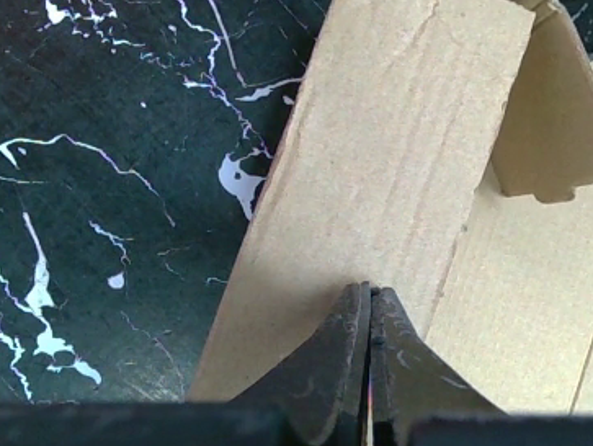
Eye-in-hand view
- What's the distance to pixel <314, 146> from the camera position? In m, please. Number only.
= 0.148
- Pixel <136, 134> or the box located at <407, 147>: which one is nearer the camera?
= box located at <407, 147>
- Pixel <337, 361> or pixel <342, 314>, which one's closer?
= pixel <337, 361>
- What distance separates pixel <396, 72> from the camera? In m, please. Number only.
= 0.152
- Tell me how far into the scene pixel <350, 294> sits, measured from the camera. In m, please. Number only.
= 0.134
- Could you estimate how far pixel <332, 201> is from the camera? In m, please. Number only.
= 0.148
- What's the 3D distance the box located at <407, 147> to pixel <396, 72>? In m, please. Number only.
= 0.018
